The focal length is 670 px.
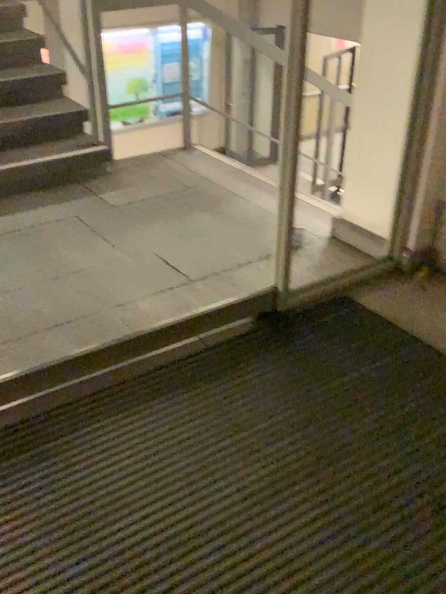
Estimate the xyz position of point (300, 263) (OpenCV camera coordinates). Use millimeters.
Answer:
(337, -147, 2930)

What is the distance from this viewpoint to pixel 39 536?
173 cm

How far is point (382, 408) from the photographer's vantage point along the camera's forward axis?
7.20 feet

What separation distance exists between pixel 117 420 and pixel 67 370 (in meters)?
0.32

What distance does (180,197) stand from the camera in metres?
3.73

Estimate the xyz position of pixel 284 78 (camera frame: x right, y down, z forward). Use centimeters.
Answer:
(21, -74, 225)

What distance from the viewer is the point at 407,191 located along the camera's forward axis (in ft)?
9.56

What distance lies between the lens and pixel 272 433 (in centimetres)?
208

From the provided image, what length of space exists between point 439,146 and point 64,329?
65.7 inches

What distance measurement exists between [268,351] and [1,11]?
3178mm

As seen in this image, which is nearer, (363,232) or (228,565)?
(228,565)

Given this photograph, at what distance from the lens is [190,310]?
268 cm

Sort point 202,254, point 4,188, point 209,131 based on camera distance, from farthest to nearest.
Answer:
point 209,131, point 4,188, point 202,254

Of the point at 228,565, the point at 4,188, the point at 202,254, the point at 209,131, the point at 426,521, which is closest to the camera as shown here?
the point at 228,565

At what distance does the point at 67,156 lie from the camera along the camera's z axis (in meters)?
3.97

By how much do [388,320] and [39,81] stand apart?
2733 mm

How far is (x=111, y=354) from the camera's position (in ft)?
7.82

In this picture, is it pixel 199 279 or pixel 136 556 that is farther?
pixel 199 279

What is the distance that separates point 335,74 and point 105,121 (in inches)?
59.9

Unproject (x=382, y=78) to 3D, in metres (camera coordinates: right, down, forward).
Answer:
(0.66, -0.91, 2.79)

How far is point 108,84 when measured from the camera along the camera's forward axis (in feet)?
12.9

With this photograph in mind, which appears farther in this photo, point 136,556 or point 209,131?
point 209,131

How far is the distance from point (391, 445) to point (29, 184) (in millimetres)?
2665
